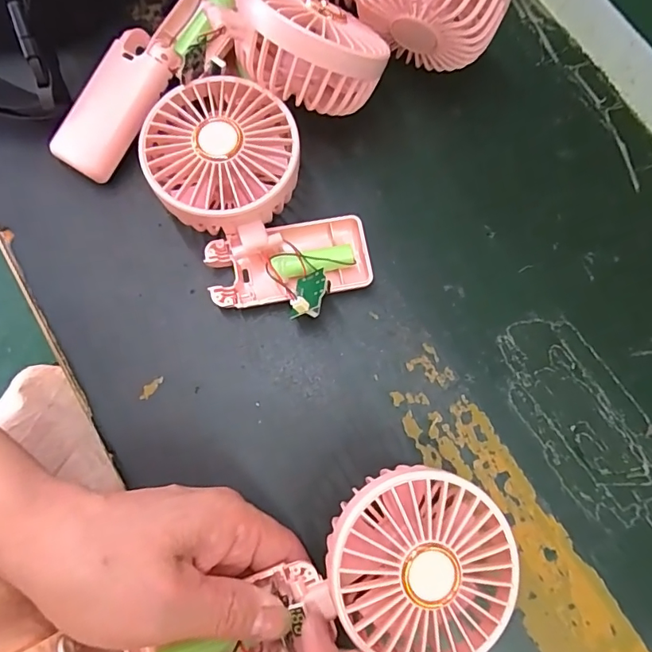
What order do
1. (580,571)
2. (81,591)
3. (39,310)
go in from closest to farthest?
1. (81,591)
2. (580,571)
3. (39,310)

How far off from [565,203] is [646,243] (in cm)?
5.5

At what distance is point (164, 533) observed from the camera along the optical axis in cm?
19.8

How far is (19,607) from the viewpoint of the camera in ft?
0.704

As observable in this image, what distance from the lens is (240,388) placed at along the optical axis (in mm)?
281

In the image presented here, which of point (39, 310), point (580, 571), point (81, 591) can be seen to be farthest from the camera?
point (39, 310)

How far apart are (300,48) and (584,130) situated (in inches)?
7.78

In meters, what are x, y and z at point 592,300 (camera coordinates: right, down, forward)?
(0.163, -0.015, 0.294)

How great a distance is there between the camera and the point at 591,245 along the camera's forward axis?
301 mm

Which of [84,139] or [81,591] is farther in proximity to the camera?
[84,139]

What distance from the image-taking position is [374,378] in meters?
0.284

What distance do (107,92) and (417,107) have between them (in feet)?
0.645

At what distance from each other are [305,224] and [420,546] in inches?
7.21

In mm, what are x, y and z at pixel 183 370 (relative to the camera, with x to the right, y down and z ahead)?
(-84, 26, 282)

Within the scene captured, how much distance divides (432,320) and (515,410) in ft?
0.232

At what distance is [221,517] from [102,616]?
5.6 cm

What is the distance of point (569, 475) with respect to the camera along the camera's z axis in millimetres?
271

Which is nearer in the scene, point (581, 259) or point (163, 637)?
point (163, 637)

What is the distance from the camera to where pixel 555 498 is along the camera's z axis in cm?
26.9

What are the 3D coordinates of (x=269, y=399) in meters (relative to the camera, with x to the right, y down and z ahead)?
(-0.033, 0.043, 0.280)

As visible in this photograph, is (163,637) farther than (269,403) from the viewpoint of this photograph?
No

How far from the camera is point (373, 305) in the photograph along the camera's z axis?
0.293m

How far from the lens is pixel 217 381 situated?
28.1cm
